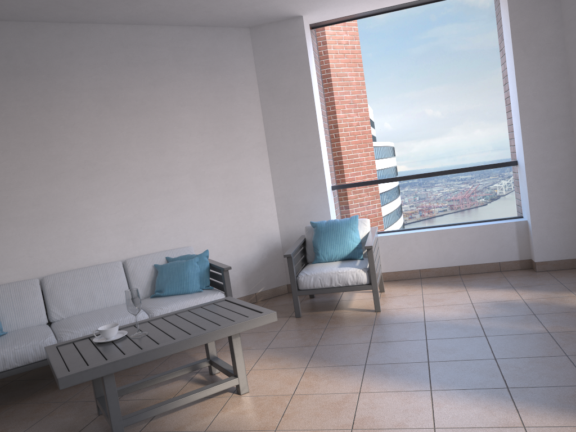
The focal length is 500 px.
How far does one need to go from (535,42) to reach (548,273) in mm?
2195

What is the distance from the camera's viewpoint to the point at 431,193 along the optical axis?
17.7ft

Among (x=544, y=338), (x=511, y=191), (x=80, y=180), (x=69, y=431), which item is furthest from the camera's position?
(x=511, y=191)

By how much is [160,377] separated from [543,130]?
406 cm

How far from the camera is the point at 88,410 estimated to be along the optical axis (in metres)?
3.19

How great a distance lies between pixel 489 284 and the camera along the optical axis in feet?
15.5

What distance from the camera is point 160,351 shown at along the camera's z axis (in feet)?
8.93

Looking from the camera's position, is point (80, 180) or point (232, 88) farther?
point (232, 88)

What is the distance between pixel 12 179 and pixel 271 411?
296cm

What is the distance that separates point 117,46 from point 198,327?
2940mm

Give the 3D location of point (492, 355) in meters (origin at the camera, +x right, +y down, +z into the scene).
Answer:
(1.28, 0.87, 3.13)

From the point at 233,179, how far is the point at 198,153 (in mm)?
455

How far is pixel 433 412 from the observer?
8.34ft

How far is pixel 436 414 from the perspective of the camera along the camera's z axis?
99.1 inches

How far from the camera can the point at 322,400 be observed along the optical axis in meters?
2.85

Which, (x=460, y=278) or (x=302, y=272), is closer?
(x=302, y=272)

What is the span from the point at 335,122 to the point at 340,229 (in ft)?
11.5

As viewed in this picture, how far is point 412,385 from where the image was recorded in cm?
288

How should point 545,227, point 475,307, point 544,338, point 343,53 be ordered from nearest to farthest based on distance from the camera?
point 544,338, point 475,307, point 545,227, point 343,53

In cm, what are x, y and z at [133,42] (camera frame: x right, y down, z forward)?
(-146, -163, 469)

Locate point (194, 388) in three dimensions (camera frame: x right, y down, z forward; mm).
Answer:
(-618, 1138, 3293)

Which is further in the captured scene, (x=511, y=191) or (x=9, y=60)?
(x=511, y=191)

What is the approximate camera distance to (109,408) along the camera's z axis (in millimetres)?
2682
